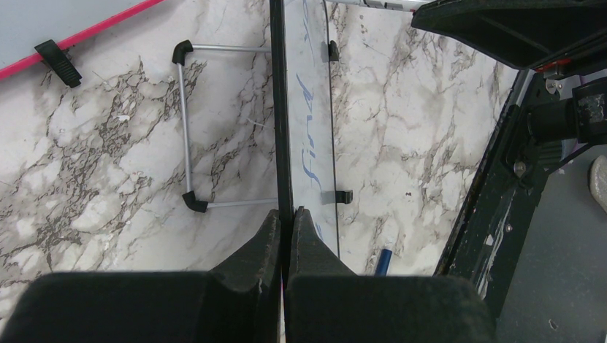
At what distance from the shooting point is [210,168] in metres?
0.30

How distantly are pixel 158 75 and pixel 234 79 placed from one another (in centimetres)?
7.0

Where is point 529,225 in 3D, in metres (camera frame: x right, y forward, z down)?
(0.370, 0.507, 0.089)

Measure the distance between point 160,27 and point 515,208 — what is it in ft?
1.78

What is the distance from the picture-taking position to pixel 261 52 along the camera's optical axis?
33.3 centimetres

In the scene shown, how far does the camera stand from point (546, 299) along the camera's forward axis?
0.52 metres

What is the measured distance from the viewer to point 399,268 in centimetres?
39.2

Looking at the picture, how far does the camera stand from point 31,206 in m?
0.24

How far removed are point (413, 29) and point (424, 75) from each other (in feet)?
0.21

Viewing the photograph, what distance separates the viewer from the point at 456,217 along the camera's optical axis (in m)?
0.44

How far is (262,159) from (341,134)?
0.10 m

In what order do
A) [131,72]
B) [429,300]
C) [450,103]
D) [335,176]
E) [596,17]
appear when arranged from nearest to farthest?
[429,300] < [596,17] < [131,72] < [335,176] < [450,103]

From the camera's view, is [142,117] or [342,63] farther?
[342,63]

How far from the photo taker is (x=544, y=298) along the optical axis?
20.18 inches

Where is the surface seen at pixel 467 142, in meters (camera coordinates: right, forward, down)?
(0.242, 0.463, -0.042)

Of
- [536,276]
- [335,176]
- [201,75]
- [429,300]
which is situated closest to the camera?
[429,300]

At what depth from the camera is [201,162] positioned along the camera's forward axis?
301mm

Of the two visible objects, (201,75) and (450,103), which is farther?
(450,103)

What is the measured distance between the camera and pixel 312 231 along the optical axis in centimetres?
11.2

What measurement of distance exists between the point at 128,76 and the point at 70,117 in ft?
0.19

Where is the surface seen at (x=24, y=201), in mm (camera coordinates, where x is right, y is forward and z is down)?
(-216, 243, 23)

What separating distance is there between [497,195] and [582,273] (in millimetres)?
279

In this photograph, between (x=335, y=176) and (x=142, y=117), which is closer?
(x=142, y=117)
